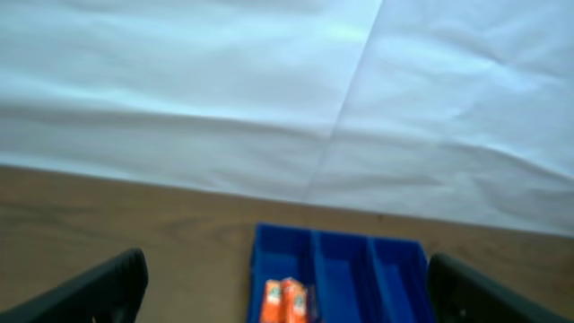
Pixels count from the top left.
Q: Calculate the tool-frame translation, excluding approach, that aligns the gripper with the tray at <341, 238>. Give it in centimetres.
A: 8.3 cm to the right, then 26.7 cm down.
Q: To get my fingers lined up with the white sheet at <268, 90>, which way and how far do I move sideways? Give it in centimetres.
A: 4.3 cm to the left.
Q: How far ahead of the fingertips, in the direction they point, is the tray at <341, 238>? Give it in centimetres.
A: 32.5 cm.
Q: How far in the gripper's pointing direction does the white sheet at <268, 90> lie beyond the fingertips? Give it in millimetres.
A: 379 mm.
